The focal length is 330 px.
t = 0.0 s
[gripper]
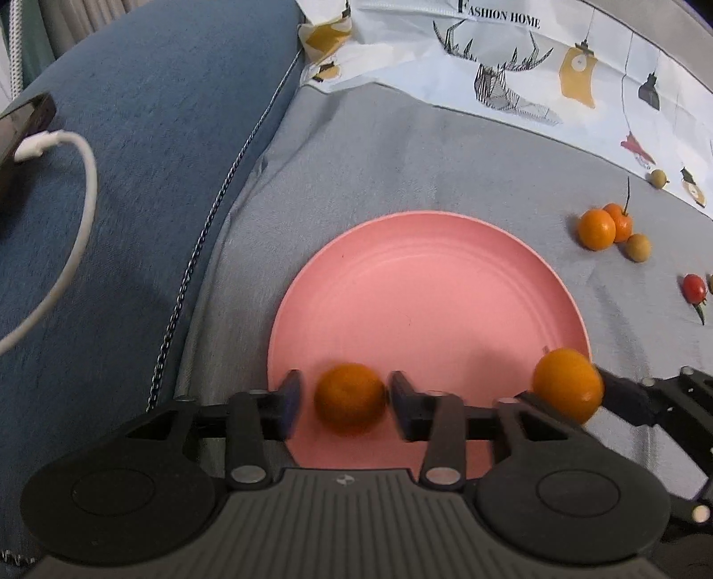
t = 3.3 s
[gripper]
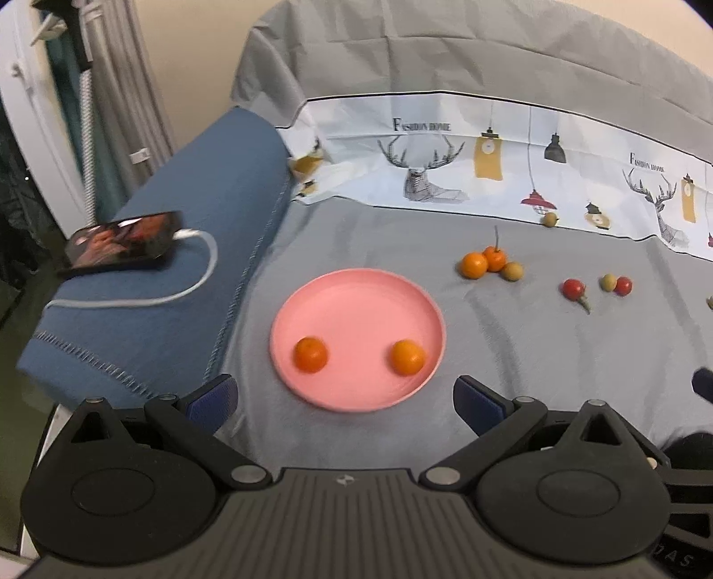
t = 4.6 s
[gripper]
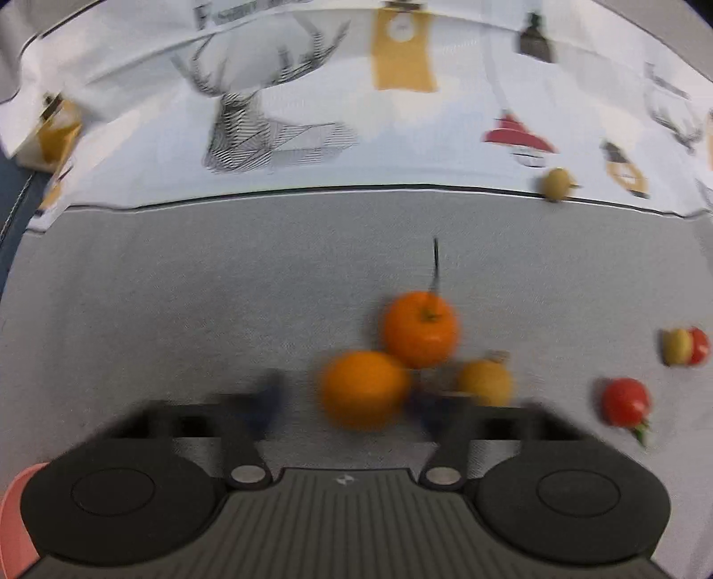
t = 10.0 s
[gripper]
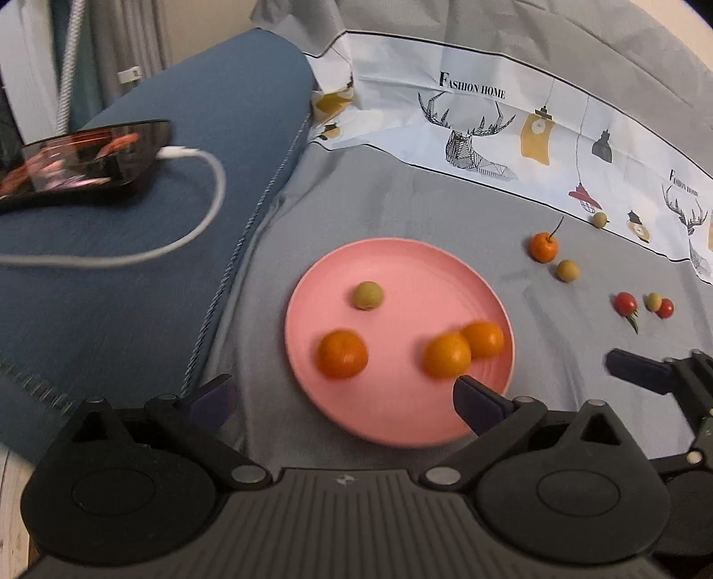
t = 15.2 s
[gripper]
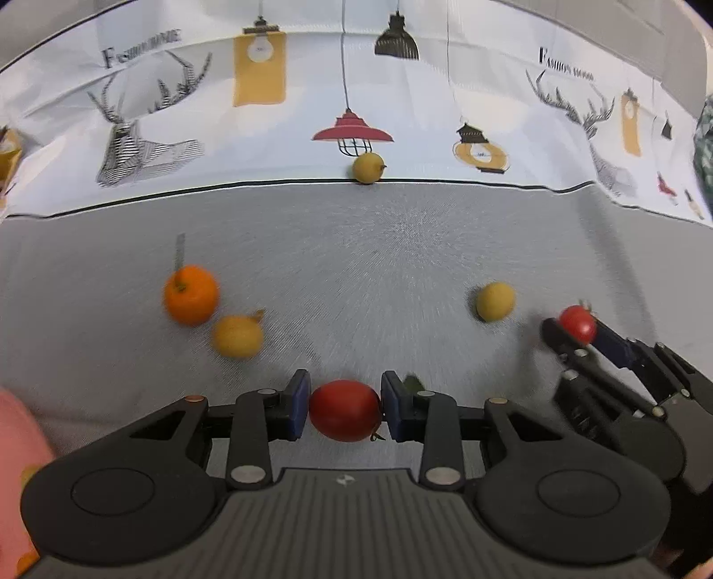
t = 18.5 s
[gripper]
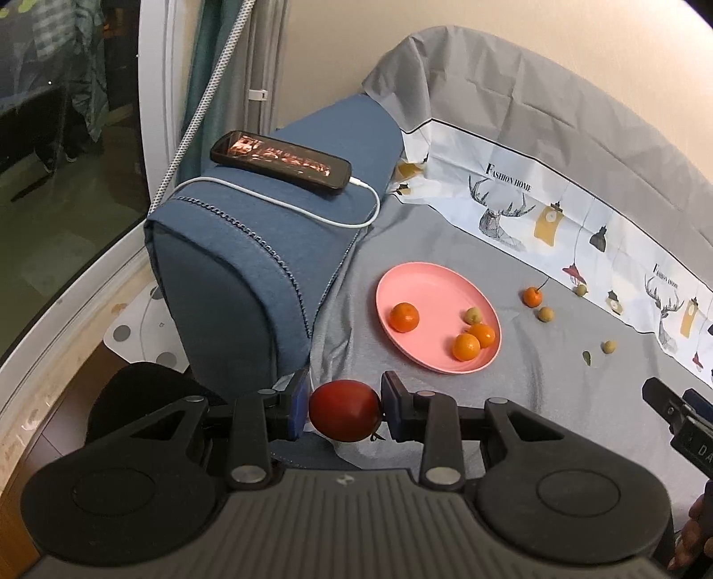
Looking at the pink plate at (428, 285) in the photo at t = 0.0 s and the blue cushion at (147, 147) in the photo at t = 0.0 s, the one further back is the pink plate.
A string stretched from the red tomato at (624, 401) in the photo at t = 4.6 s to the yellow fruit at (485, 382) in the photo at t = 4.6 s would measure 9.9 cm.
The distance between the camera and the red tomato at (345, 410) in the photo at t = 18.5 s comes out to 12.4 cm.
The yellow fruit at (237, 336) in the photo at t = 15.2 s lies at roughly 19.0 cm from the camera.
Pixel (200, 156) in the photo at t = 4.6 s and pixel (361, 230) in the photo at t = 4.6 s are 15.2 cm apart.
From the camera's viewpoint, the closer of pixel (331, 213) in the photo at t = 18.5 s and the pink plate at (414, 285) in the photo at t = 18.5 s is pixel (331, 213) in the photo at t = 18.5 s.
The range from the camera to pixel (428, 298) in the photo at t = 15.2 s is 23.2 cm.
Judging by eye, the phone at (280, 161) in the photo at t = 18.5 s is 35.6 cm from the camera.
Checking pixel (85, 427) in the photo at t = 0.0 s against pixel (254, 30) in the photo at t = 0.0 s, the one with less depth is pixel (85, 427) in the photo at t = 0.0 s.
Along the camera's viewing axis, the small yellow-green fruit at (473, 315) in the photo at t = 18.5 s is 48.2 cm out.
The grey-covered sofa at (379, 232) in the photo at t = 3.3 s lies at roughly 54.0 cm from the camera.
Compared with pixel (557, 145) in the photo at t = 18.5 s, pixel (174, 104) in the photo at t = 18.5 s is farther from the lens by 20.3 cm.
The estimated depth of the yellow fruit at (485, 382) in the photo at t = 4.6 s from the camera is 14.7 cm.
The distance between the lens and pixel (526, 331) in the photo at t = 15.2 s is 22.4 cm.
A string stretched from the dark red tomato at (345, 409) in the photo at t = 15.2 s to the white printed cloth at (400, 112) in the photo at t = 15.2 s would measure 33.7 cm.
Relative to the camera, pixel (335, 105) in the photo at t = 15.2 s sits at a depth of 32.8 cm.
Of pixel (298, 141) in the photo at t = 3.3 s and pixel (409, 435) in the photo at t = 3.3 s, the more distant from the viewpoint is pixel (298, 141) in the photo at t = 3.3 s.
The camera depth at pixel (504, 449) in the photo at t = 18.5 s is 6.8 cm.
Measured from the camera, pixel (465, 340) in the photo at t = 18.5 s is 42.6 cm away.
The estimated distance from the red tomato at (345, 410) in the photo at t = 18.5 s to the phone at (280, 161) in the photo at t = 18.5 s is 31.7 cm.
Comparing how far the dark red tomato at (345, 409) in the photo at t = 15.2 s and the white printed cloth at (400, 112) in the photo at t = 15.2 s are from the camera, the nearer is the dark red tomato.
